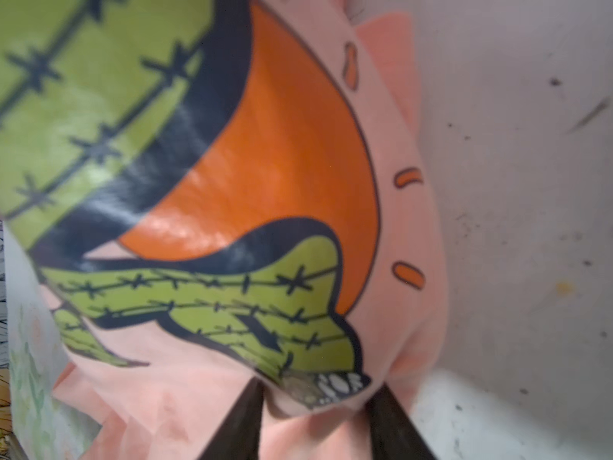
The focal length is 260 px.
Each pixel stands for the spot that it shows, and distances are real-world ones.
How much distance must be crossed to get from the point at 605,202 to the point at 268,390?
11.3 centimetres

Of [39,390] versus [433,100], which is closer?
[433,100]

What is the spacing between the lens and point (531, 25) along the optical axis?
0.268 ft

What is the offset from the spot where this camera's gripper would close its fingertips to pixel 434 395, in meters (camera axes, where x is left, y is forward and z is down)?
(-0.049, 0.006, 0.007)

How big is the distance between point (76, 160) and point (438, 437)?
0.14 meters

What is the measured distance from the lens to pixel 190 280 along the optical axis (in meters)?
0.06

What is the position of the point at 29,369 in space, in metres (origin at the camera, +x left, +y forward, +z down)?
(0.449, 0.424, 0.212)

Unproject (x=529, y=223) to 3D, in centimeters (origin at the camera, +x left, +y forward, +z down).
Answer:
(-7.3, 8.2, -0.2)

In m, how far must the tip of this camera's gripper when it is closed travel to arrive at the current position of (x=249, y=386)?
0.03

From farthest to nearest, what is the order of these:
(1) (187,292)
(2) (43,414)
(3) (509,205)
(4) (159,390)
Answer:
1. (2) (43,414)
2. (4) (159,390)
3. (3) (509,205)
4. (1) (187,292)

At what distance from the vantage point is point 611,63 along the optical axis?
7.2 centimetres

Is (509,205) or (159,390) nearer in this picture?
(509,205)

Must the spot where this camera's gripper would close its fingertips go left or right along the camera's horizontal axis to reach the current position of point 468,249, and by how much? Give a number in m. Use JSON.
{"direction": "right", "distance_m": 0.057}

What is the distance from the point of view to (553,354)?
79 millimetres

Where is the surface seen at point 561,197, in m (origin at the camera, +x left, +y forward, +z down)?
(-0.080, 0.078, -0.009)

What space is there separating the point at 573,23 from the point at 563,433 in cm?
11.9

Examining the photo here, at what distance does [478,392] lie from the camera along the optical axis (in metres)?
0.09

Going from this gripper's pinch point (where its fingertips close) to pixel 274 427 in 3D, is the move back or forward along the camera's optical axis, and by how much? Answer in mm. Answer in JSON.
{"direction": "back", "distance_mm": 25}

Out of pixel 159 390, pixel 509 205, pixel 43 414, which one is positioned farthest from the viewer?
pixel 43 414

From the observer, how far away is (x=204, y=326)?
0.07 meters

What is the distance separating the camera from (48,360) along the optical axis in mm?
368

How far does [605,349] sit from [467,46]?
0.329 ft

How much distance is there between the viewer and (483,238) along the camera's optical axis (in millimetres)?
89

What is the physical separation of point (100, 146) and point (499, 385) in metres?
0.13

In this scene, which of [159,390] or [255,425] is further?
[159,390]

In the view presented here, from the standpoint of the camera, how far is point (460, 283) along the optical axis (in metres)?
0.09
